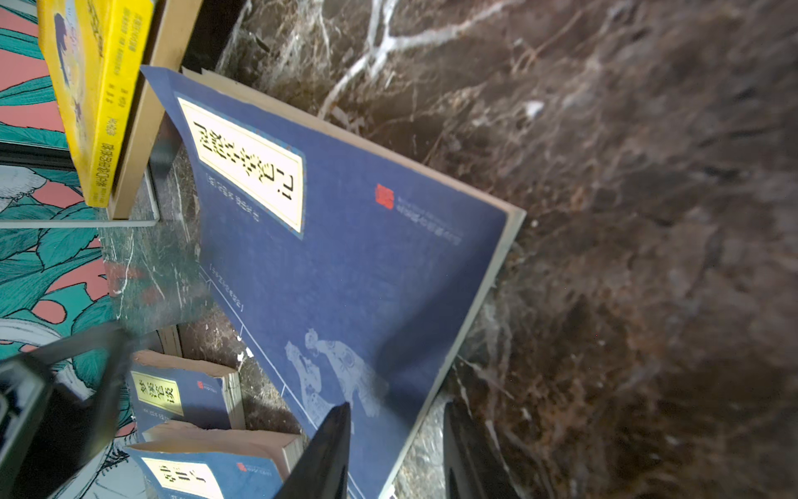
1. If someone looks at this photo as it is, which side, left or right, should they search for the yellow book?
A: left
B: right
A
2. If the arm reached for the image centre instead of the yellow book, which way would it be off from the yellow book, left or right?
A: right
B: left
A
